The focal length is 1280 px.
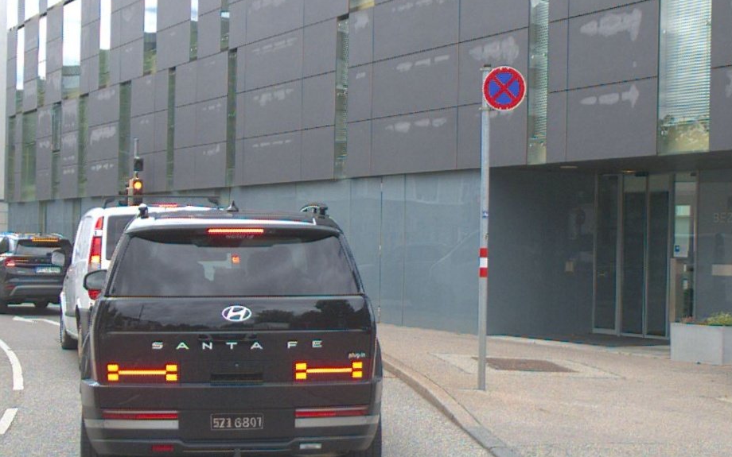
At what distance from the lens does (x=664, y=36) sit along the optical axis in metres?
18.5

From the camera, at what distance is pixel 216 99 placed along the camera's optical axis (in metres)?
32.3

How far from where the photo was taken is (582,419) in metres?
11.0

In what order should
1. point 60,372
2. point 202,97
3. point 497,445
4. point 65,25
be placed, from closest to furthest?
point 497,445, point 60,372, point 202,97, point 65,25

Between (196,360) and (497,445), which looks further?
(497,445)

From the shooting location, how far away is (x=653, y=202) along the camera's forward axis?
22.8 m

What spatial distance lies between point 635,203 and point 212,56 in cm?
1273

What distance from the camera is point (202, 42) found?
108ft

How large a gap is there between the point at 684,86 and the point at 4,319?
539 inches

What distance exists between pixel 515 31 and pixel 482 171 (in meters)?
2.42

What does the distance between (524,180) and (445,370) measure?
8987 millimetres

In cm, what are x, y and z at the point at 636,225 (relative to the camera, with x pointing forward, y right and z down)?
(2392, 494, -5)

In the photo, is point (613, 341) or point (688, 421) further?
point (613, 341)

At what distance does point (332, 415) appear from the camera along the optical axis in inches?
290

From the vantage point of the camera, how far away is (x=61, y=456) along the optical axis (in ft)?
30.1

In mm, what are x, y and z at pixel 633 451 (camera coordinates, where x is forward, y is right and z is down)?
(9418, 1933, 1542)

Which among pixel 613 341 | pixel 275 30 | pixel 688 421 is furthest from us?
pixel 275 30

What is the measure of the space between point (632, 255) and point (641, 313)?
103cm

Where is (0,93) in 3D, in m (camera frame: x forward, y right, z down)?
(55.93, -16.11, -5.69)

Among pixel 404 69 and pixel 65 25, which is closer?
pixel 404 69

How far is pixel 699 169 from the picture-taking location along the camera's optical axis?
71.3ft

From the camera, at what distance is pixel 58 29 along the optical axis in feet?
145

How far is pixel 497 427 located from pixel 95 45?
107ft
